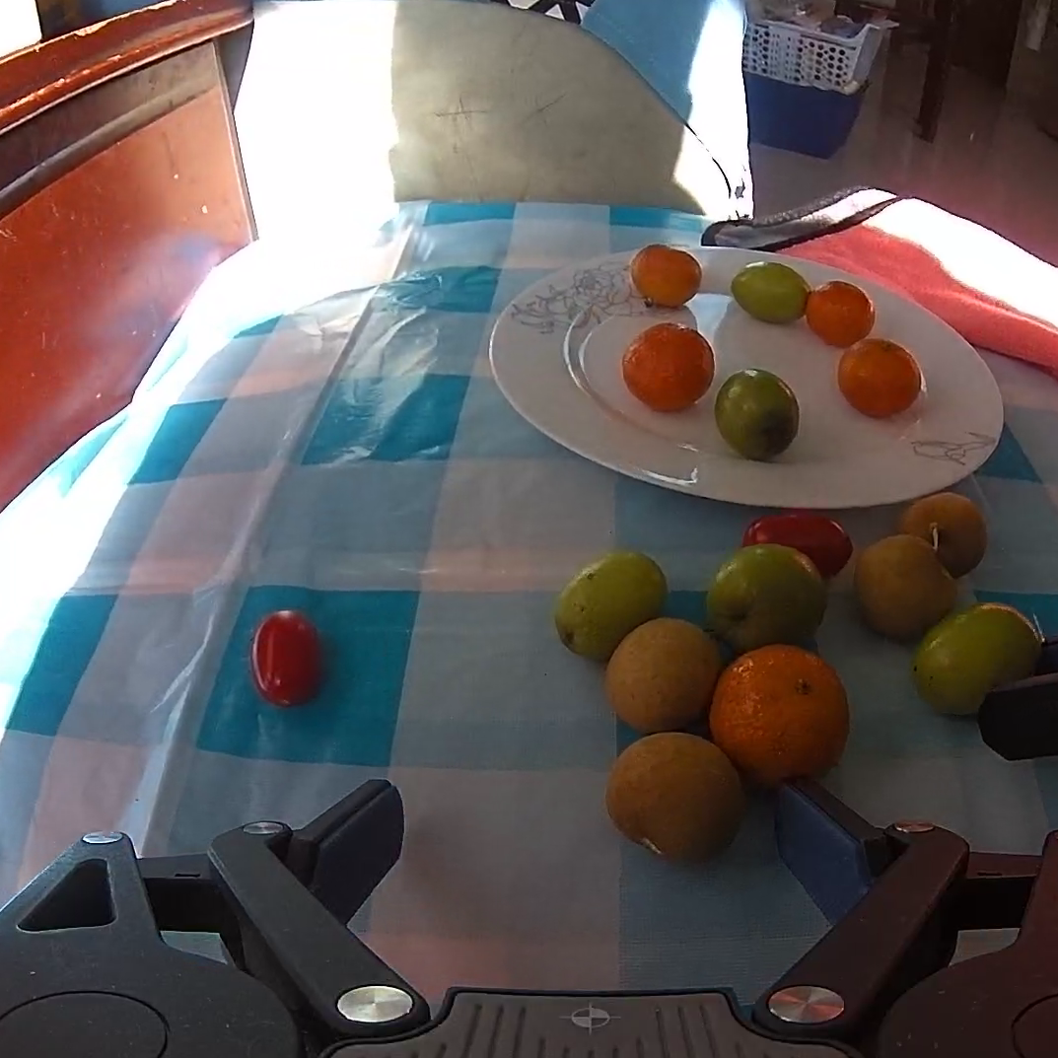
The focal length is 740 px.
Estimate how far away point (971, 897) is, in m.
0.085
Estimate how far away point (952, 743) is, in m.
0.176
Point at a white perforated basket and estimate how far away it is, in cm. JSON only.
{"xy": [786, 53], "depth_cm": 128.9}
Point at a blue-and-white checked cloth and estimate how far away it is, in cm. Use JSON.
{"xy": [320, 449], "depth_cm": 25.1}
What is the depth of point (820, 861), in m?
0.115
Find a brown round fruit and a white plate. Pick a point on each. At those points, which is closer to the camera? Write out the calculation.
Brown round fruit: at (676, 796), depth ≈ 14.8 cm
White plate: at (561, 338), depth ≈ 28.4 cm
Comparison: 14.8 < 28.4
Closer to the camera: brown round fruit
